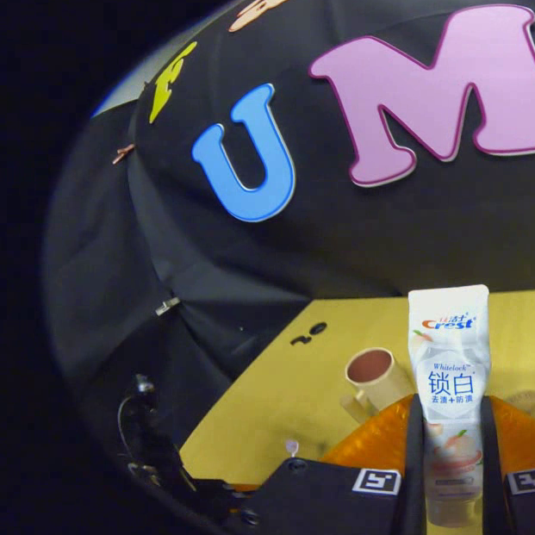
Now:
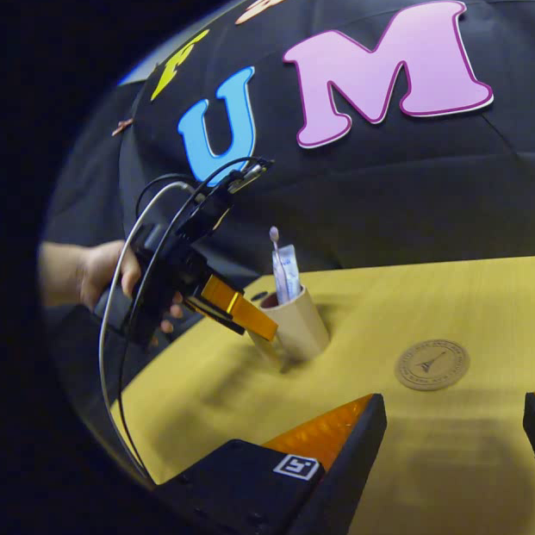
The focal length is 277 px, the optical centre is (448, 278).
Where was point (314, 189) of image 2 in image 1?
[374, 227]
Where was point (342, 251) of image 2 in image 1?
[406, 283]
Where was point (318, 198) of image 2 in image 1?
[379, 235]
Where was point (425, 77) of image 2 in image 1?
[500, 106]
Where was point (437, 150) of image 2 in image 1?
[515, 190]
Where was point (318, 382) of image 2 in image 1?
hidden
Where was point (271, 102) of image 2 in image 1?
[305, 128]
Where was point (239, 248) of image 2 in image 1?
[287, 278]
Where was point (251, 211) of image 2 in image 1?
[297, 245]
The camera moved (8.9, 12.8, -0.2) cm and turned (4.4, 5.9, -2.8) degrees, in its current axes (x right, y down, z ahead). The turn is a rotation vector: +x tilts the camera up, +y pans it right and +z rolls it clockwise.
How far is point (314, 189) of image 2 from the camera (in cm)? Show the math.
In image 1: (374, 227)
Lens distortion: too large to triangulate
Estimated depth ≈ 50.1 cm
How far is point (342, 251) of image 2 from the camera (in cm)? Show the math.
In image 1: (406, 283)
Lens distortion: too large to triangulate
Estimated depth ≈ 63.0 cm
